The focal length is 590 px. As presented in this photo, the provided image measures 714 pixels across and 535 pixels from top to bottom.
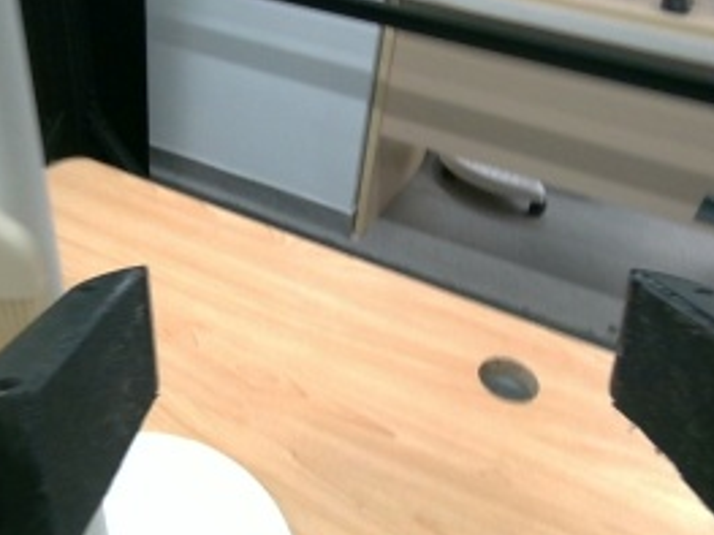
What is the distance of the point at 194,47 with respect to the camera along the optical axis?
1.683 metres

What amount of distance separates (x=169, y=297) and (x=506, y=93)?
3.745 ft

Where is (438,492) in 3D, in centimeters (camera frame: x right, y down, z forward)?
(5.3, 14.9, 39.3)

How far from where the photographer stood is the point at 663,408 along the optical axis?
89 millimetres

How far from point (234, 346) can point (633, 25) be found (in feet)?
3.743

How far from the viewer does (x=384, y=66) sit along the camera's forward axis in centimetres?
149.3

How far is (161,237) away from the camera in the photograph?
1.900 ft

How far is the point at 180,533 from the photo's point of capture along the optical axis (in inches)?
13.17

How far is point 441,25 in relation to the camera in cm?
107.2

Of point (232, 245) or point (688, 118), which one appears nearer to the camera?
point (232, 245)

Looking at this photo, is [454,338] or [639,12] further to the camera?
[639,12]

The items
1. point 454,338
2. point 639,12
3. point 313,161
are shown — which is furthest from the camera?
point 313,161

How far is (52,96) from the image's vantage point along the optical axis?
151.8 cm

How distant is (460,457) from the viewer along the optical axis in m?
0.419

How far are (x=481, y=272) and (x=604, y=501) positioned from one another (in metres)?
1.315

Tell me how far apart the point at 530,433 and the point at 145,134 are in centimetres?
132.5

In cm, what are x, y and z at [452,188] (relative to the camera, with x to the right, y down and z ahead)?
(33.2, -27.8, 209.7)

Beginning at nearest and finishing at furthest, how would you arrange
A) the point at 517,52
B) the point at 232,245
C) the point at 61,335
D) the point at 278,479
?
1. the point at 61,335
2. the point at 278,479
3. the point at 232,245
4. the point at 517,52

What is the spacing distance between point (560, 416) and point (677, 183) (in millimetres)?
1109

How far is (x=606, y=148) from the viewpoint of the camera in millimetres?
1392

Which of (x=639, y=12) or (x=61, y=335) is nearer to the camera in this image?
(x=61, y=335)

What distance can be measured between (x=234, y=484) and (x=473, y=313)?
280 mm

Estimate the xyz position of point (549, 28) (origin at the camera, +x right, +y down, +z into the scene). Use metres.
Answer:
(0.412, -0.513, 1.274)
